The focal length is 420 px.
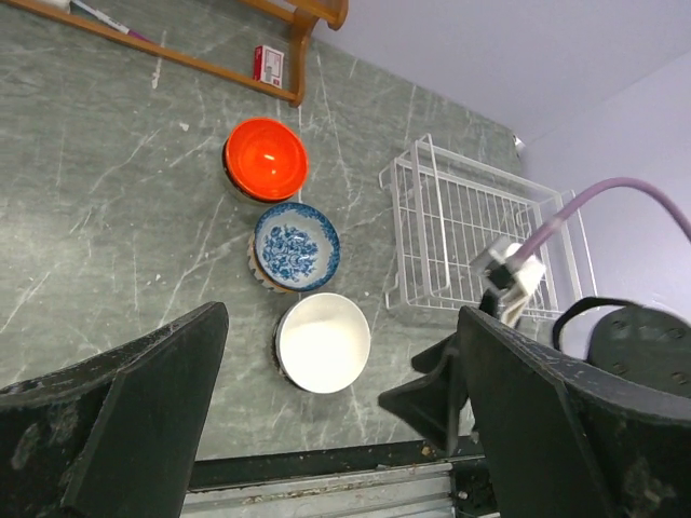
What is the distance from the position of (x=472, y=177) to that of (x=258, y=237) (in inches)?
21.94

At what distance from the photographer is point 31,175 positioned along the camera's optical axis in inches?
18.64

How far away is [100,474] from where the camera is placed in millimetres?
77

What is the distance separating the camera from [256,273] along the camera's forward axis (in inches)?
21.46

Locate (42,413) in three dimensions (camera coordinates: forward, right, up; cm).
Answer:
(6.3, -4.5, -2.3)

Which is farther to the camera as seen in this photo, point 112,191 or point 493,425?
point 112,191

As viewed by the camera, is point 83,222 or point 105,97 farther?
point 105,97

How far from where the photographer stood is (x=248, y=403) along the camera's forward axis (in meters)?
0.528

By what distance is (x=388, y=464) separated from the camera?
617 millimetres

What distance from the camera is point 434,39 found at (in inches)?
31.25

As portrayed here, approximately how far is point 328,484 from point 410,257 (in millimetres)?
385

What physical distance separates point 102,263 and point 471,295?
61.4 cm

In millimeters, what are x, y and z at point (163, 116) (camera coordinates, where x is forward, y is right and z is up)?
(579, -249, 201)

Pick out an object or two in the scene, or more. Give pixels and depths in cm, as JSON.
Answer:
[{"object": "blue-and-white bowl", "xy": [297, 245], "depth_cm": 59.4}]

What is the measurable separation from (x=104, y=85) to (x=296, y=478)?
1.861 ft

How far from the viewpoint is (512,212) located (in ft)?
3.136

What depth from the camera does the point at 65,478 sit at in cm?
6.9

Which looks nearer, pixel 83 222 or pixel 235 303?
pixel 83 222
